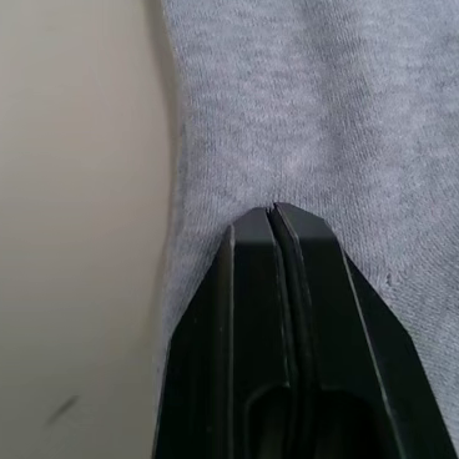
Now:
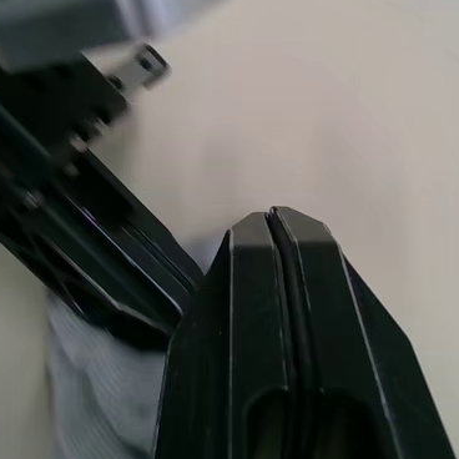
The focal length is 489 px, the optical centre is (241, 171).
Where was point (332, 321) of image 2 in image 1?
on the gripper
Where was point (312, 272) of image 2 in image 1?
on the gripper
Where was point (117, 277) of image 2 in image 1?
moved
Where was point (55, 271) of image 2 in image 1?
moved
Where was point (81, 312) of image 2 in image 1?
moved
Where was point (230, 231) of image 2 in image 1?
on the gripper
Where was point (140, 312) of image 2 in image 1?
moved
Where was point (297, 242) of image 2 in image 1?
on the gripper
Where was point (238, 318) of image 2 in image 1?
on the gripper
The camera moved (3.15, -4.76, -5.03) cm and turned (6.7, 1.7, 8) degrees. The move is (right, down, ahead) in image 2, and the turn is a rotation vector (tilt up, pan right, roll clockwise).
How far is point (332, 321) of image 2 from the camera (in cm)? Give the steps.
Same point in image 1: it moves with the camera, so can't triangulate
Depth ≈ 6.3 cm
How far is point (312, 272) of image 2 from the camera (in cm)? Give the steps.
Same point in image 1: it moves with the camera, so can't triangulate
Depth ≈ 6.9 cm
